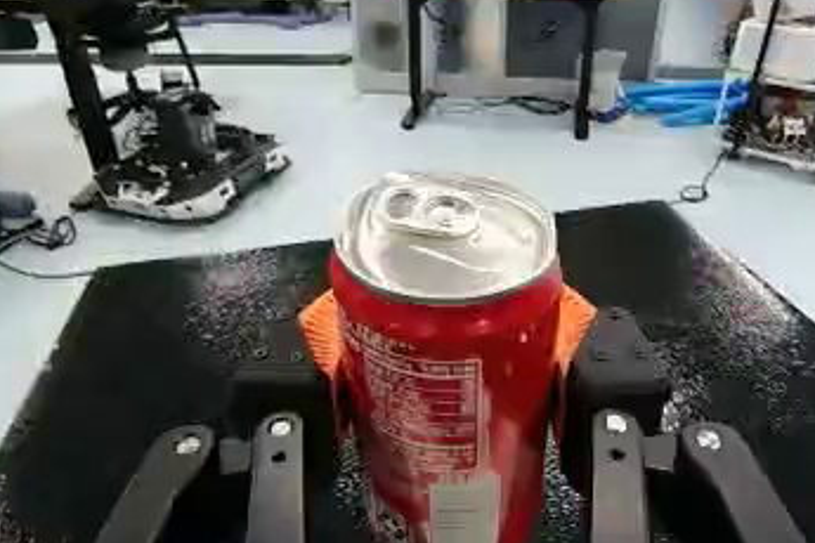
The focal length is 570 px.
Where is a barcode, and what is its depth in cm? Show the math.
Pixel: (461, 508)
Endpoints: (431, 521), (497, 521)
Span in pixels = 497 - 431 = 66 px
True span ≈ 1.8 cm
Distance from the camera = focal length * true span / span in pixels = 570 * 1.8 / 66 = 15.5 cm
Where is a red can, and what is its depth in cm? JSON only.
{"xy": [483, 291], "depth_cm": 11.5}
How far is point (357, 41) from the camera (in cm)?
341.4
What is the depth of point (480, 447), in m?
0.136
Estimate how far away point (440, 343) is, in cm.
11.9
